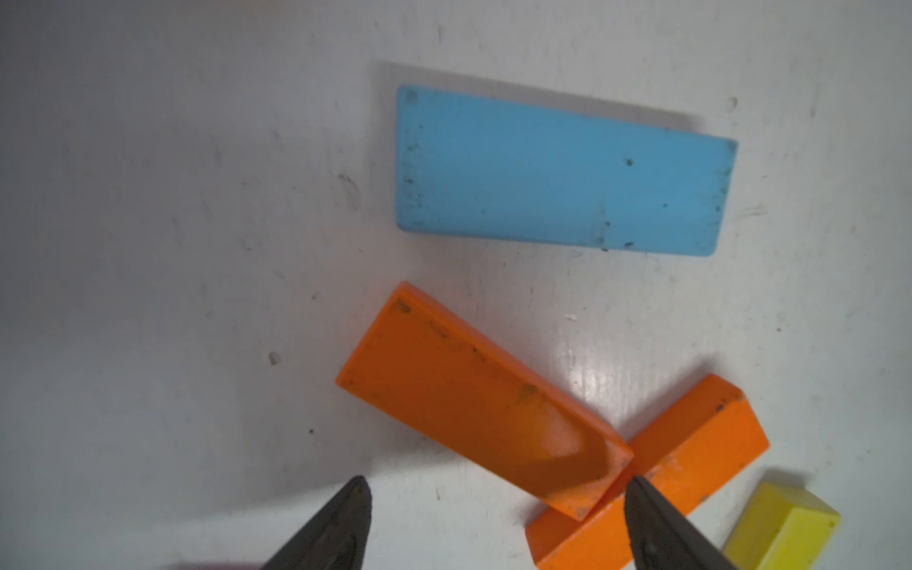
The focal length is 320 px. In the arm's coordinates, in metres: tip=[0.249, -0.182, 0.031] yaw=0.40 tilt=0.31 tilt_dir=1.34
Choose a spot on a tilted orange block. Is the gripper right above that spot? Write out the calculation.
Tilted orange block: pixel (474, 395)
Where the gripper would land: (483, 481)
Offset right in the image ≈ -0.002 m
Offset up in the image ≈ 0.028 m
Image right, in the arm's axes = (cos(yaw), sin(yaw)) = (cos(0.40), sin(0.40)) = (0.921, 0.389)
Image up, in the arm's axes = (-sin(yaw), cos(yaw)) = (-0.389, 0.921)
Move = offset right × image right + offset up × image up = -0.002 × (0.921, 0.389) + 0.028 × (-0.389, 0.921) = (-0.013, 0.025) m
Goal = tip + move = (0.249, -0.182) + (-0.013, 0.025) = (0.236, -0.157) m
Distance to move = √((-0.013)² + 0.025²) = 0.028 m
Lined up (within 0.02 m)? 0.028 ≥ 0.02, so no
